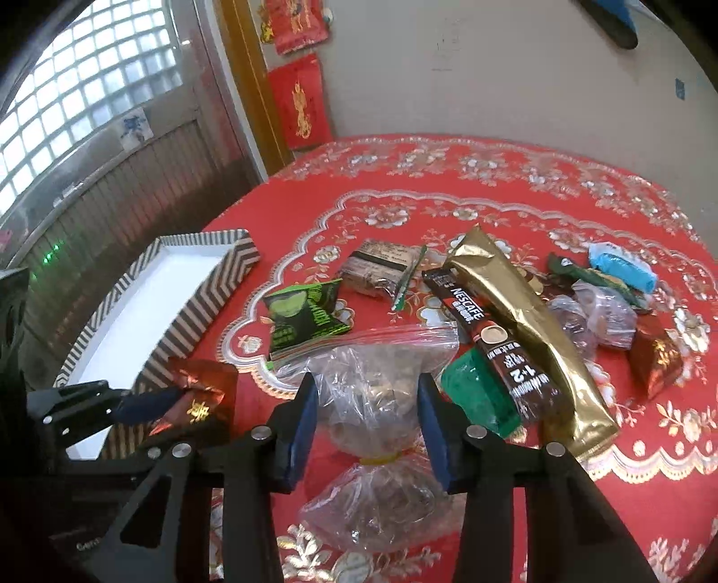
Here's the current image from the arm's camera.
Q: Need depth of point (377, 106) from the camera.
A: It's about 20.3 inches away.
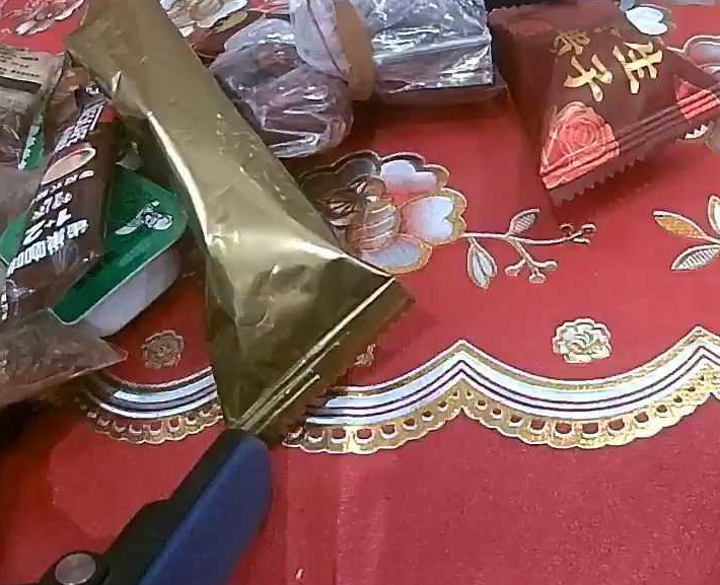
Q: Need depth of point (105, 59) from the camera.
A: It's about 6.4 inches away.
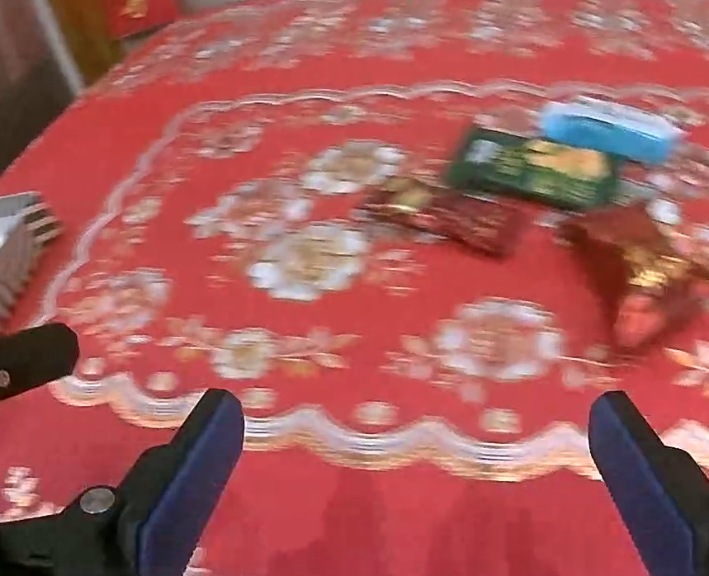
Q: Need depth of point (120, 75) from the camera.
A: It's about 21.4 inches away.
